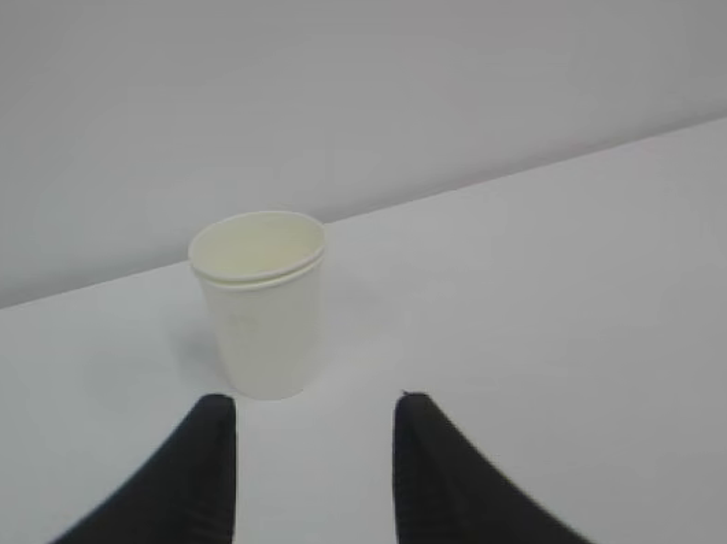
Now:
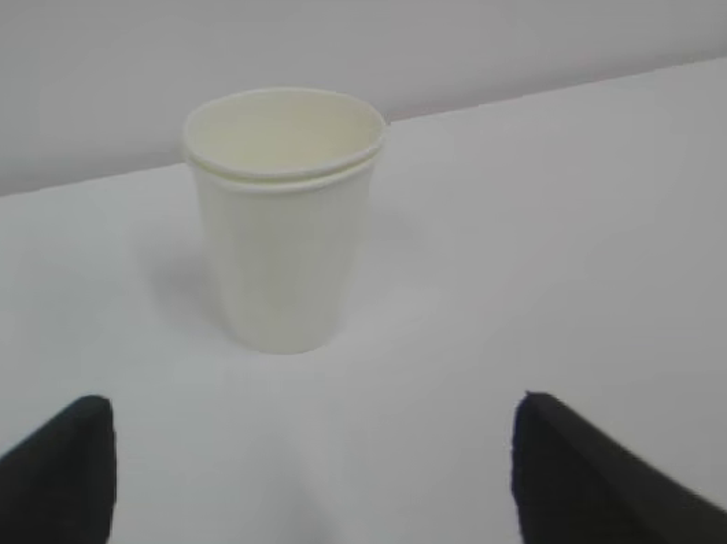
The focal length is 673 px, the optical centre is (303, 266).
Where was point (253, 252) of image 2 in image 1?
[242, 330]
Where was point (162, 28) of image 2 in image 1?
[177, 160]
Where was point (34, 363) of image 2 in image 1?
[97, 419]
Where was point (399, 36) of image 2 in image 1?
[364, 144]
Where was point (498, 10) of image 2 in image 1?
[443, 116]
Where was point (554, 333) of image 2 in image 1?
[470, 373]
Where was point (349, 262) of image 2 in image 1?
[313, 331]
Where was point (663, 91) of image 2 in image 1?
[589, 166]
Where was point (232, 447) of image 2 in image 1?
hidden
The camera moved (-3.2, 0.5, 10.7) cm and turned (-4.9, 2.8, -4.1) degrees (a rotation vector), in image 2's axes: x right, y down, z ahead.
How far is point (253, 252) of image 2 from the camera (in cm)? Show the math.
In image 1: (242, 330)
Lens distortion: small
Corrected for the turn = (242, 330) rotated by (4.9, -2.8, 4.1) degrees = (207, 267)
Parallax in x = 207 - 253 = -46 px
Pixels from centre = 207 - 303 = -96 px
Depth = (focal length · move right - pixels from centre · move ahead) / parallax = (673 · (-3.2) - (-96) · 10.7) / (-46) = (-2153.6 - (-1027.2)) / (-46) = -1126.4 / (-46) = 24.5 cm
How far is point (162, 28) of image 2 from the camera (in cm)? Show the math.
In image 1: (177, 160)
Lens distortion: small
Corrected for the turn = (177, 160) rotated by (4.9, -2.8, 4.1) degrees = (150, 88)
Parallax in y = 88 - 28 = 60 px
Pixels from centre = 88 - 266 = -178 px
Depth = (focal length · move down - pixels from centre · move ahead) / parallax = (673 · 0.5 - (-178) · 10.7) / 60 = (336.5 - (-1904.6)) / 60 = 2241.1 / 60 = 37.4 cm
